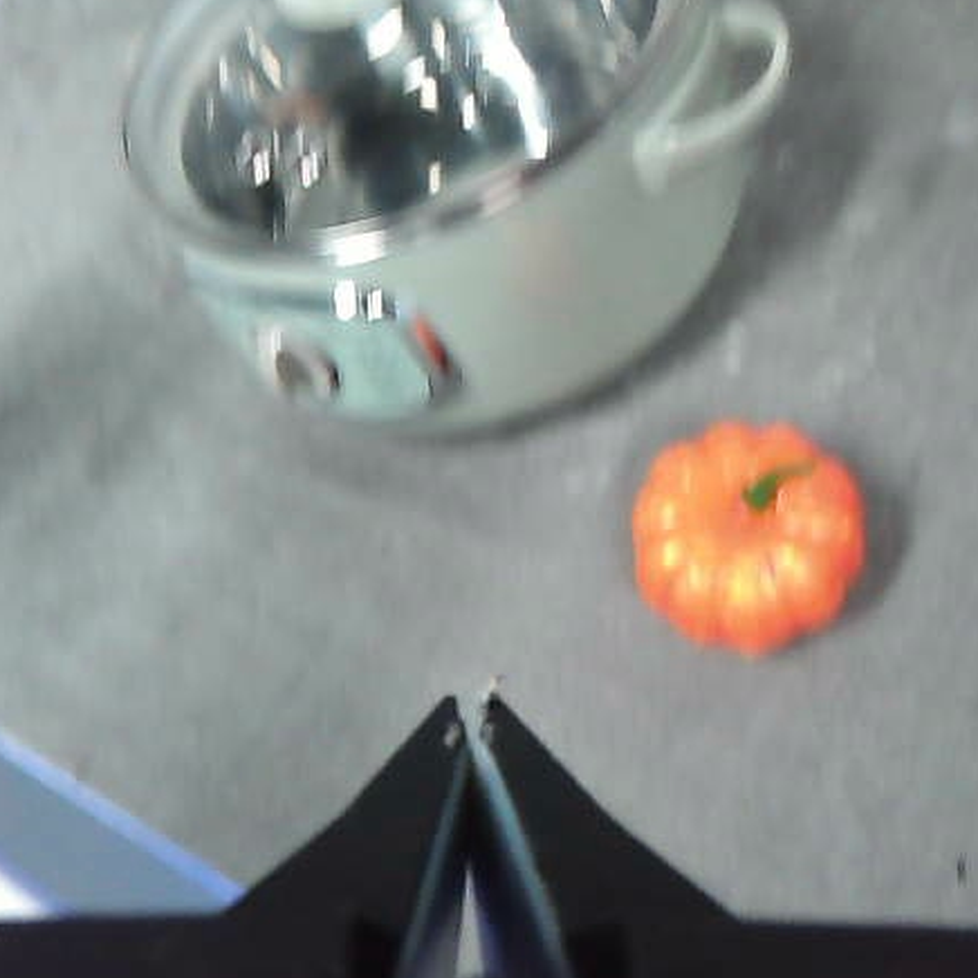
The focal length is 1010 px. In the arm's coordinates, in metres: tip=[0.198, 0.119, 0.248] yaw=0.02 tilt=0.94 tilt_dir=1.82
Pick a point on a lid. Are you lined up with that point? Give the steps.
Lid: at (301, 120)
Going straight down, the gripper lands at: (675, 972)
Error right in the image ≈ -0.137 m
Error up in the image ≈ 0.377 m
Image right, in the arm's axes = (cos(yaw), sin(yaw)) = (cos(0.02), sin(0.02)) = (1.000, 0.020)
Image up, in the arm's axes = (-sin(yaw), cos(yaw)) = (-0.020, 1.000)
Move = error right × image right + error up × image up = -0.137 × (1.000, 0.020) + 0.377 × (-0.020, 1.000) = (-0.145, 0.374) m
Target = tip + move = (0.198, 0.119) + (-0.145, 0.374) = (0.053, 0.493) m
Distance to move = √((-0.145)² + 0.374²) = 0.401 m
Lined up (within 0.02 m)? 0.401 ≥ 0.02, so no
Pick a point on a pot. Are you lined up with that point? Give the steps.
Pot: at (440, 205)
Going straight down, the gripper lands at: (675, 972)
Error right in the image ≈ -0.043 m
Error up in the image ≈ 0.221 m
Image right, in the arm's axes = (cos(yaw), sin(yaw)) = (cos(0.02), sin(0.02)) = (1.000, 0.020)
Image up, in the arm's axes = (-sin(yaw), cos(yaw)) = (-0.020, 1.000)
Move = error right × image right + error up × image up = -0.043 × (1.000, 0.020) + 0.221 × (-0.020, 1.000) = (-0.047, 0.220) m
Target = tip + move = (0.198, 0.119) + (-0.047, 0.220) = (0.151, 0.339) m
Distance to move = √((-0.047)² + 0.220²) = 0.225 m
Lined up (within 0.02 m)? 0.225 ≥ 0.02, so no
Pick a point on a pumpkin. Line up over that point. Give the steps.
Pumpkin: at (750, 539)
Going straight down, the gripper lands at: (675, 972)
Error right in the image ≈ 0.043 m
Error up in the image ≈ 0.126 m
Image right, in the arm's axes = (cos(yaw), sin(yaw)) = (cos(0.02), sin(0.02)) = (1.000, 0.020)
Image up, in the arm's axes = (-sin(yaw), cos(yaw)) = (-0.020, 1.000)
Move = error right × image right + error up × image up = 0.043 × (1.000, 0.020) + 0.126 × (-0.020, 1.000) = (0.040, 0.127) m
Target = tip + move = (0.198, 0.119) + (0.040, 0.127) = (0.238, 0.246) m
Distance to move = √(0.040² + 0.127²) = 0.133 m
Lined up before moving (within 0.02 m)? 0.133 ≥ 0.02, so no
